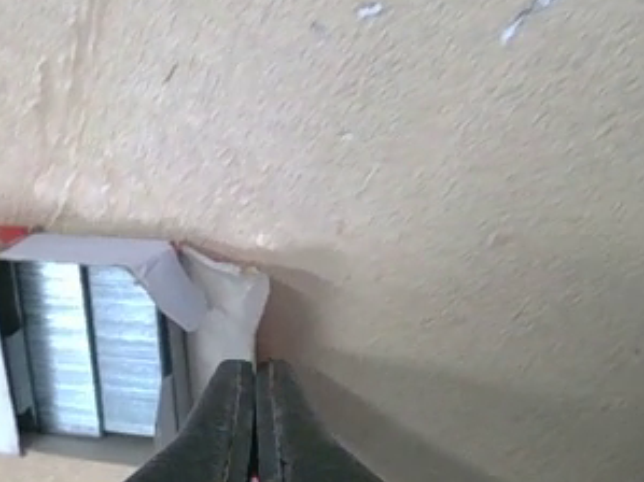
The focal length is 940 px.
Input: i need the depth for the point at column 54, row 87
A) 7.5 centimeters B) 15.3 centimeters
Output: B
Input: Camera distance of the point at column 401, row 315?
A) 7.4 centimeters B) 14.8 centimeters C) 29.8 centimeters D) 3.7 centimeters
Output: B
Input: What distance separates the point at column 498, row 384 from the camera?
A) 24.9 centimeters B) 14.7 centimeters
Output: B
